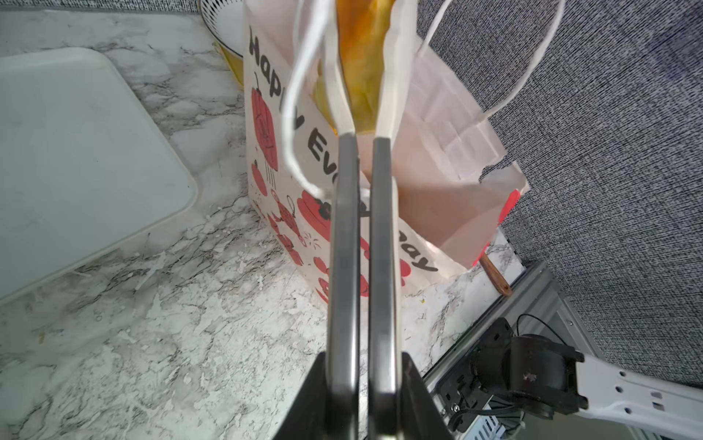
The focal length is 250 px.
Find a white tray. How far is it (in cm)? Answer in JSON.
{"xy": [96, 179], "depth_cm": 30.0}
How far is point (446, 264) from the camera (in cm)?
14.5
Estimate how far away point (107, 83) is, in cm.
33.8
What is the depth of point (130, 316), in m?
0.273
